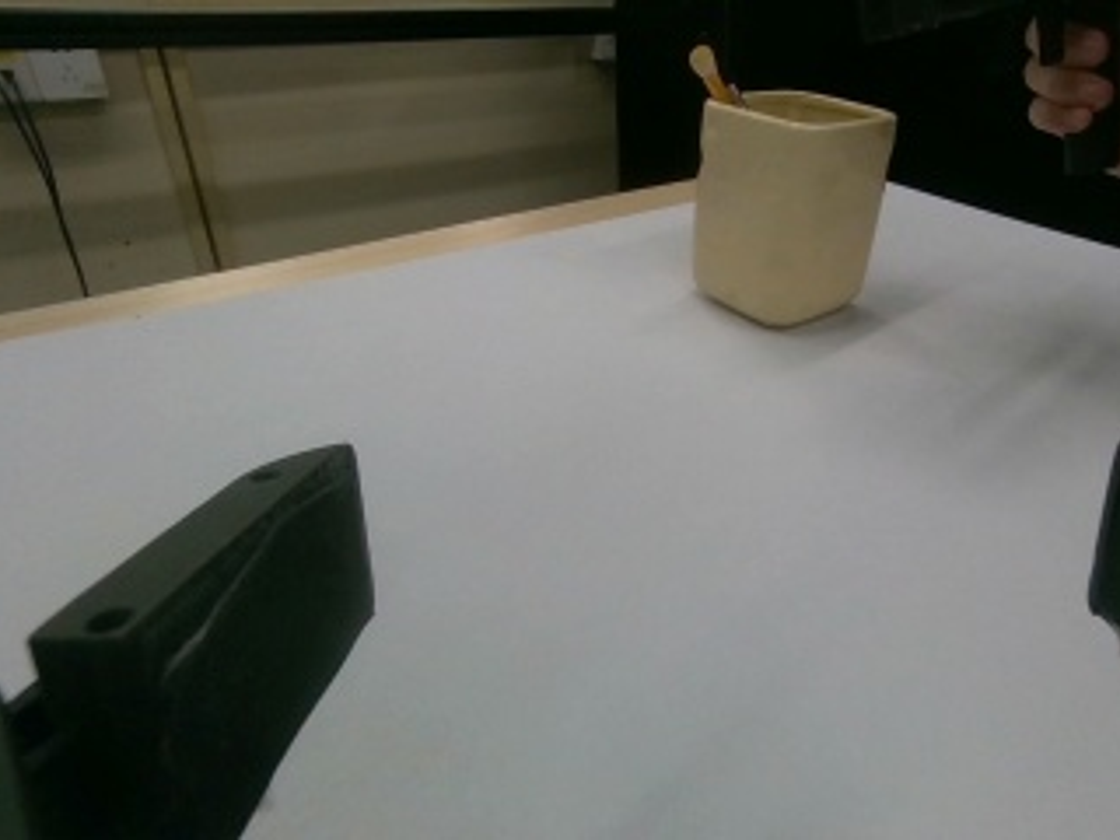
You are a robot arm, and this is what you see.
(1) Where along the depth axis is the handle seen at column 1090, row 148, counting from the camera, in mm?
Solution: Close to 374mm.
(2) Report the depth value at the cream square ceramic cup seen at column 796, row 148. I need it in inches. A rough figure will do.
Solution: 14in, roughly.
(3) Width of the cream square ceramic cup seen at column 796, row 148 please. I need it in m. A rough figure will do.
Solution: That'd be about 0.10m.
